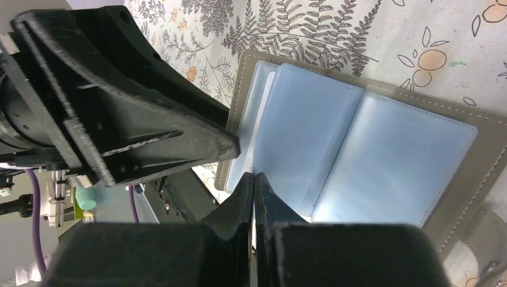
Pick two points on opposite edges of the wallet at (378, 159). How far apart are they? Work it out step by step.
True span ≈ 13.6 cm
Edges: (229, 115), (488, 192)
Span in pixels = sqrt((488 - 229)^2 + (192 - 115)^2) = 270 px
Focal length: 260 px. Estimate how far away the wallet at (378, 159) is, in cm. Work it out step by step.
Depth = focal length * true span / span in pixels = 260 * 13.6 / 270 = 13.1 cm
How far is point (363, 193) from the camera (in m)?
0.139
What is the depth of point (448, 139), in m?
0.118
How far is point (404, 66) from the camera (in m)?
0.146
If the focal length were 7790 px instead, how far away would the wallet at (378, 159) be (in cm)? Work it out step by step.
Depth = focal length * true span / span in pixels = 7790 * 13.6 / 270 = 392.4 cm
